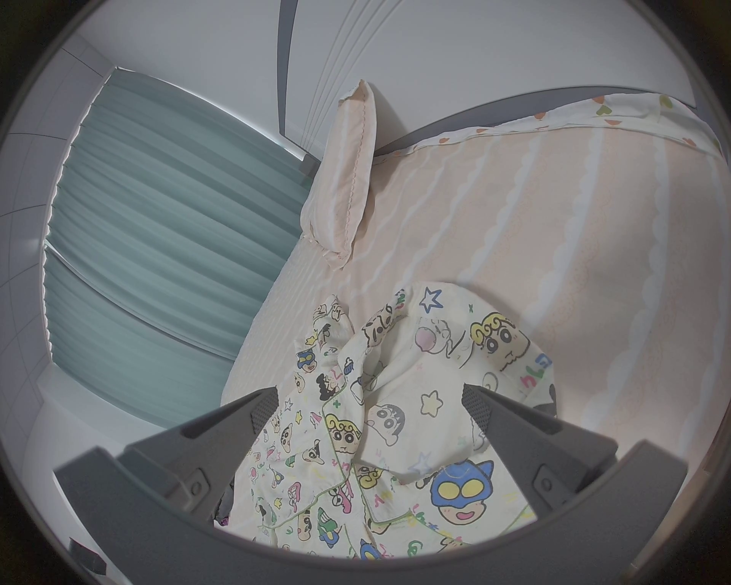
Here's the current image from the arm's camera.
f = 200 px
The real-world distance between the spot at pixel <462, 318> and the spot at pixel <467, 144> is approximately 31.3 cm.
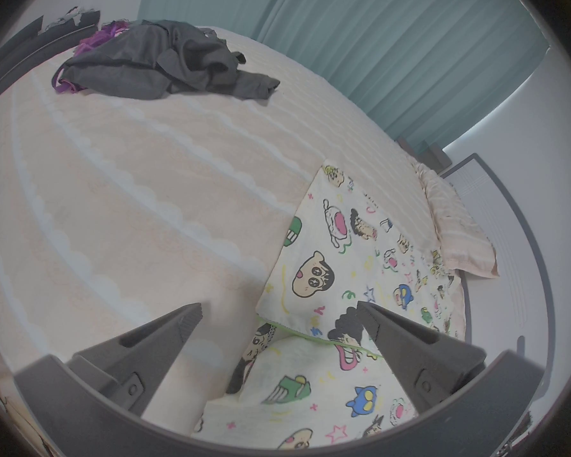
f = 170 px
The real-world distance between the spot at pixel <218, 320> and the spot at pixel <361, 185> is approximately 31.3 cm.
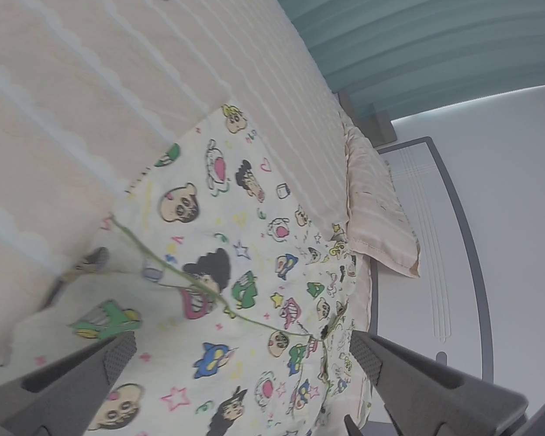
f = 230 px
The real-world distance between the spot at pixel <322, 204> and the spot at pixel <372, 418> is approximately 77.0 cm.
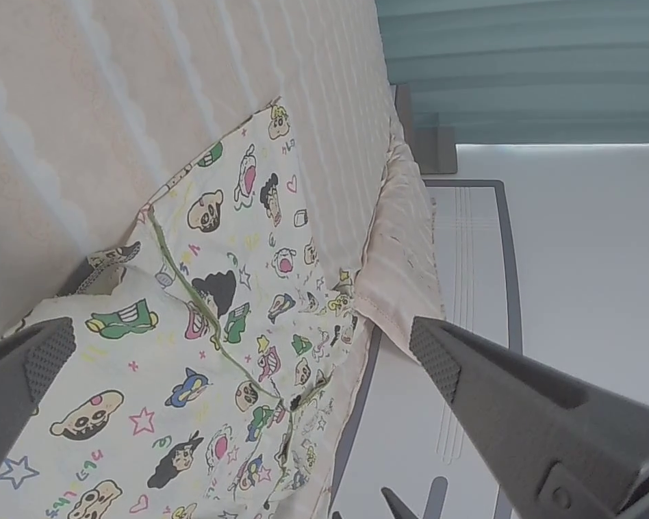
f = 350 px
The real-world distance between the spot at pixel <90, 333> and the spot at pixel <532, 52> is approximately 181.8 cm.
